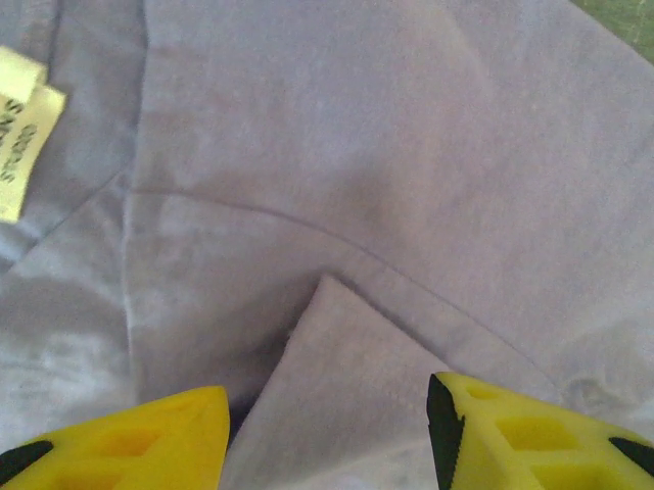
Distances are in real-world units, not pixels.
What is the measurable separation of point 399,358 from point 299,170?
0.235ft

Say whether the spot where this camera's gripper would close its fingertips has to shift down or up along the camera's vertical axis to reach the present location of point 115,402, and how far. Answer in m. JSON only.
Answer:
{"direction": "down", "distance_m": 0.021}

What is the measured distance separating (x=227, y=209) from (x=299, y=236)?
26 millimetres

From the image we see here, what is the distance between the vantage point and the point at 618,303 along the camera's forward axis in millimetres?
183

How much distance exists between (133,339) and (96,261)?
30 millimetres

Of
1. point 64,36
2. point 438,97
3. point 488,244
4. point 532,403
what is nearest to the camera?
point 532,403

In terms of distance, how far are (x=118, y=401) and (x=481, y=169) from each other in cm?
15.4

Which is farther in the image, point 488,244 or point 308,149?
point 488,244

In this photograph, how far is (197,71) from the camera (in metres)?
0.113

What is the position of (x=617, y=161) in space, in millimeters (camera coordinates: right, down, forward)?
(116, -33, 156)

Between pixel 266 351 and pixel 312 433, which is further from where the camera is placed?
pixel 266 351

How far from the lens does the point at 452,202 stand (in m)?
0.146

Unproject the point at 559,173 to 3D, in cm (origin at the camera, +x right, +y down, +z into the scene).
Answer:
(9.1, -2.8, 15.2)

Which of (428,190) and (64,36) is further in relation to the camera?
(428,190)

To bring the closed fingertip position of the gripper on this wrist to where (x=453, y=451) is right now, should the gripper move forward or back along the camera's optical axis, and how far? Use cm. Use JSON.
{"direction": "back", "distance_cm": 1.8}

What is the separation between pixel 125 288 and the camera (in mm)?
129

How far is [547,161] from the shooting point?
0.149 meters

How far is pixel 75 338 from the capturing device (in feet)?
0.429

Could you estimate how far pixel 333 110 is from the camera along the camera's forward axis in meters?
0.125

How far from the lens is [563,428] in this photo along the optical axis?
6.6 cm

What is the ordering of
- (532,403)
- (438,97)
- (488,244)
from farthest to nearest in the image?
(488,244) → (438,97) → (532,403)

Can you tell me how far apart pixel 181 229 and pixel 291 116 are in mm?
49

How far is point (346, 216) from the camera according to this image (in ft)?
0.454

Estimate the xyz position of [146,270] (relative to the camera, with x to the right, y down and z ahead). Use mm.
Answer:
(-56, 8, 129)

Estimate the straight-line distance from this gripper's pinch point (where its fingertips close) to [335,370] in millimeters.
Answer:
36

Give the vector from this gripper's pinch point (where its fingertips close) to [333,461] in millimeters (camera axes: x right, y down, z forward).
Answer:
(2, 30, 26)

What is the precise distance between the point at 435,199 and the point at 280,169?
57 mm
